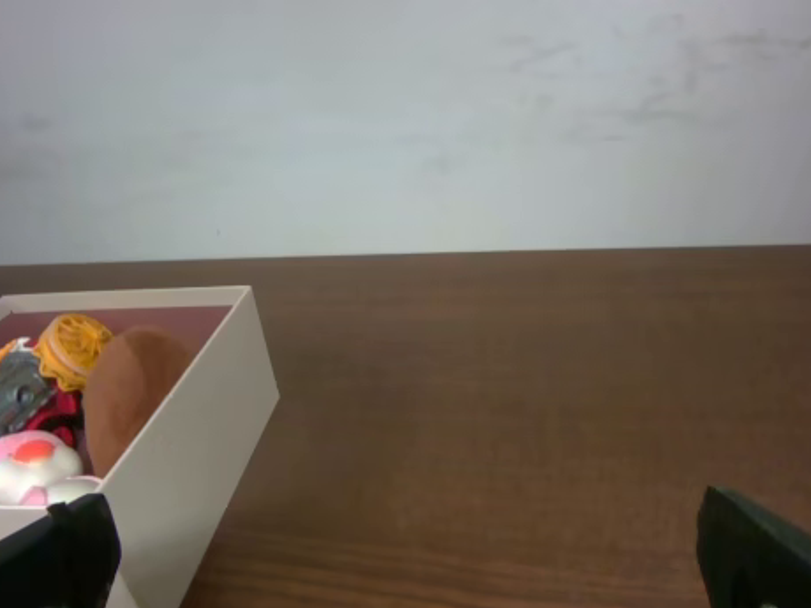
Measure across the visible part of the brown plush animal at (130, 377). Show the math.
Physical span: about 7.1 cm
Edges: (87, 435), (164, 332)
Span in pixels = sqrt((164 - 87)^2 + (435 - 332)^2) = 129 px
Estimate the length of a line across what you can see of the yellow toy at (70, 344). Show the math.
Physical span: about 4.6 cm
Edges: (53, 377), (87, 315)
Span in pixels = sqrt((87 - 53)^2 + (377 - 315)^2) = 71 px
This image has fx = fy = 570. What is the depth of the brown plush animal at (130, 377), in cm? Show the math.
Depth = focal length * physical span / span in pixels = 570 * 7.1 / 129 = 31.4 cm
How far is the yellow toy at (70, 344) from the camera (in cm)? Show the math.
Depth = focal length * physical span / span in pixels = 570 * 4.6 / 71 = 36.9 cm
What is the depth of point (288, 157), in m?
0.610
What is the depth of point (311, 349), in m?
0.483
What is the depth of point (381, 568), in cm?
28.8
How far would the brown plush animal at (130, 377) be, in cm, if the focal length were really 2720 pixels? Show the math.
Depth = focal length * physical span / span in pixels = 2720 * 7.1 / 129 = 149.7 cm
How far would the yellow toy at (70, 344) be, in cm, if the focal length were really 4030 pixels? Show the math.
Depth = focal length * physical span / span in pixels = 4030 * 4.6 / 71 = 261.1 cm
